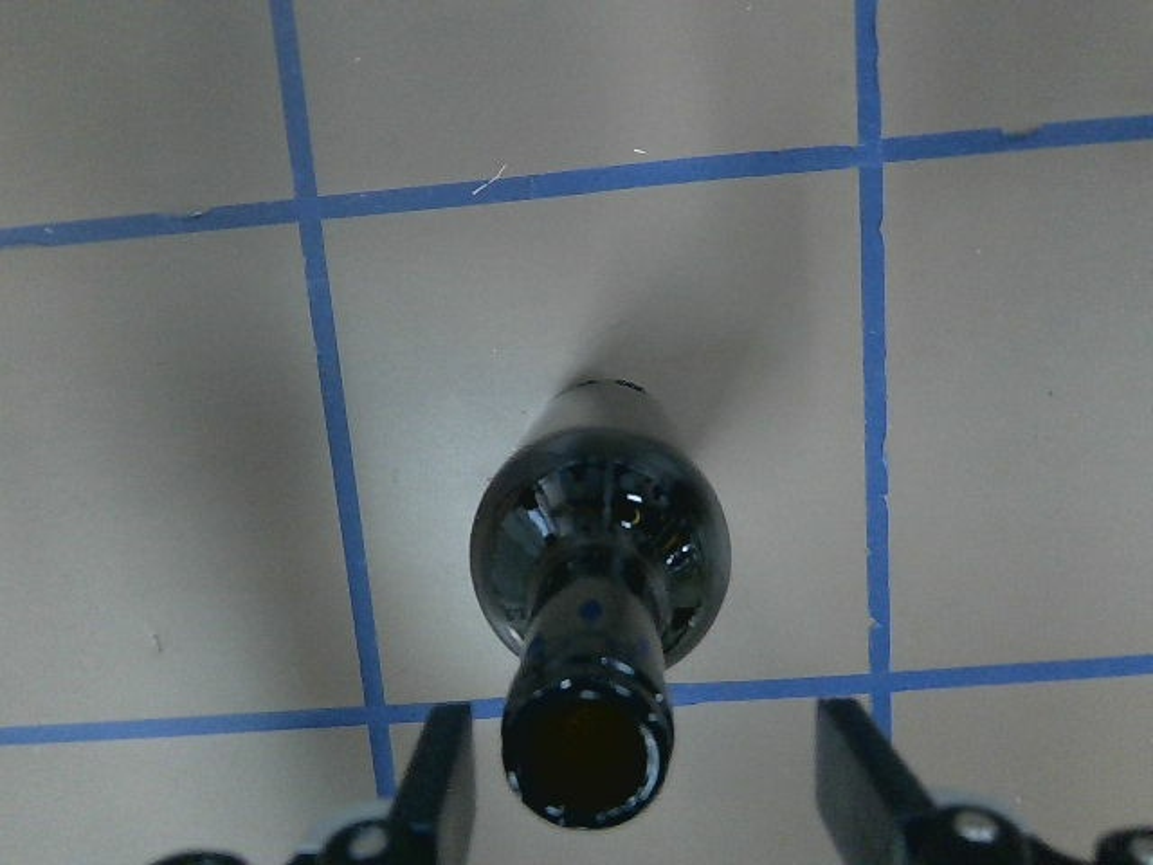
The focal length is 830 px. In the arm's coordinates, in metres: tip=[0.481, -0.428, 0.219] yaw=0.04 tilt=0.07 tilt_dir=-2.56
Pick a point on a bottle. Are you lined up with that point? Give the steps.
Bottle: at (599, 554)
Where the gripper would land: (643, 740)
Offset right in the image ≈ -0.010 m
Offset up in the image ≈ 0.025 m
Image right, in the arm's axes = (cos(yaw), sin(yaw)) = (cos(0.04), sin(0.04)) = (0.999, 0.040)
Image up, in the arm's axes = (-sin(yaw), cos(yaw)) = (-0.040, 0.999)
Move = offset right × image right + offset up × image up = -0.010 × (0.999, 0.040) + 0.025 × (-0.040, 0.999) = (-0.011, 0.025) m
Target = tip + move = (0.481, -0.428) + (-0.011, 0.025) = (0.470, -0.403) m
Distance to move = √((-0.011)² + 0.025²) = 0.027 m
Lined up (within 0.02 m)? 0.027 ≥ 0.02, so no
